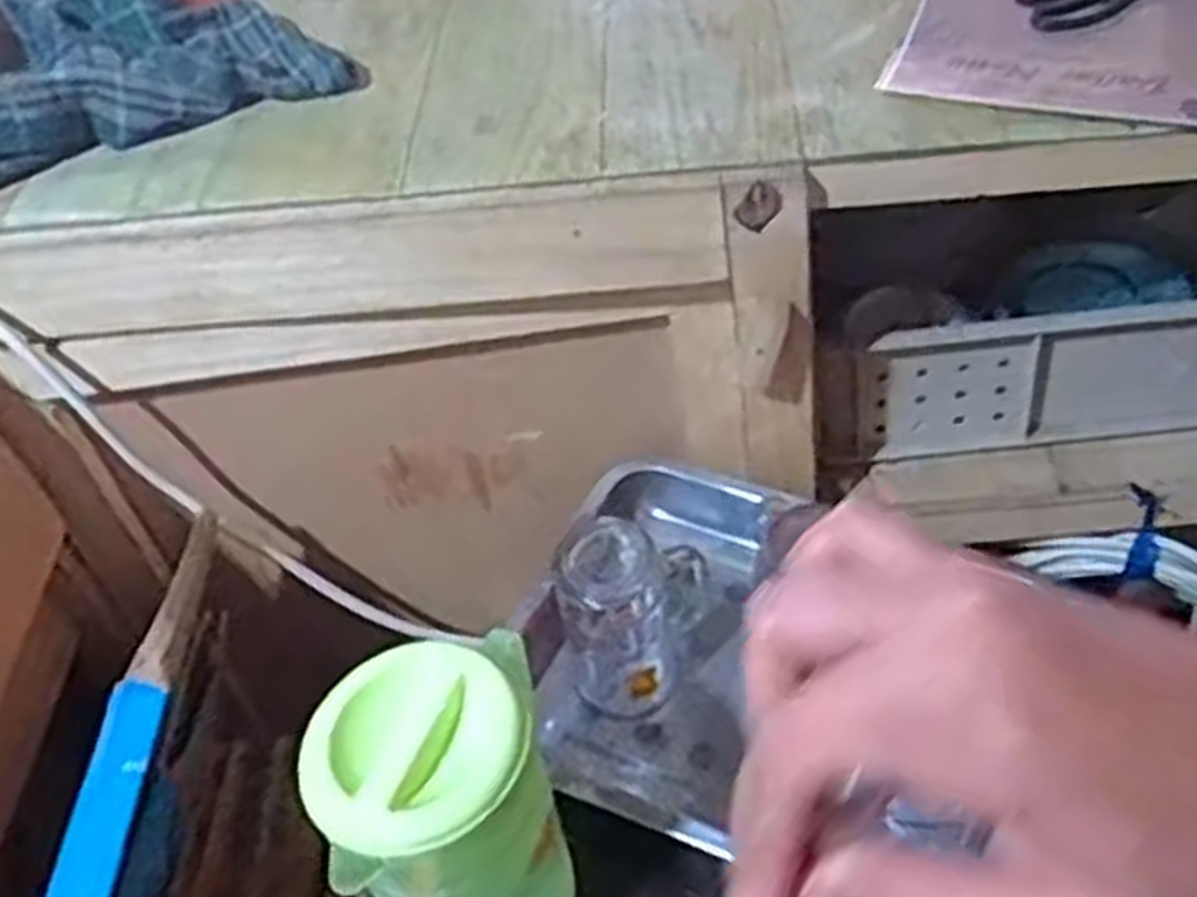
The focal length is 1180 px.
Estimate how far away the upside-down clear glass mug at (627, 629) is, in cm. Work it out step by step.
Edge pixels: (594, 517), (646, 716)
Real size ≈ 13.7 cm
Apparent size = √((646 - 594)² + (716 - 517)²) = 206 px
Depth = focal length × real size / apparent size = 1180 × 13.7 / 206 = 78.5 cm
